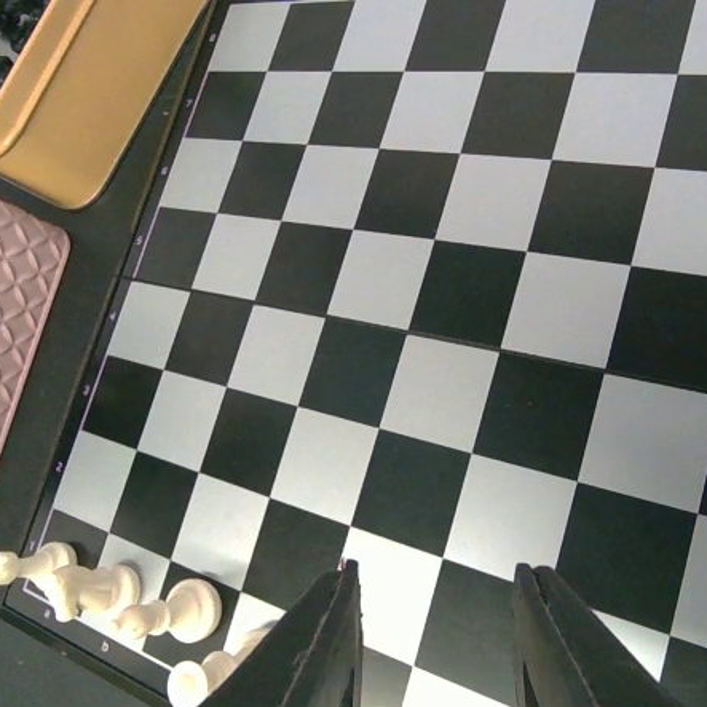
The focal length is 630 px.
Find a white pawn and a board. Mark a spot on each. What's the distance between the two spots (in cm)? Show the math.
White pawn: at (189, 613), depth: about 19.7 cm
Board: at (500, 283), depth: about 19.5 cm
Difference in the image plane: about 14.3 cm
Depth difference = 19.7 - 19.5 = 0.2 cm
Total distance = sqrt(difference in the image plane^2 + depth difference^2) = sqrt(14.3^2 + 0.2^2) = 14.3 cm
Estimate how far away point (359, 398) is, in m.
0.203
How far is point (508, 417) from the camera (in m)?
0.184
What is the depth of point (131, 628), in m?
0.176
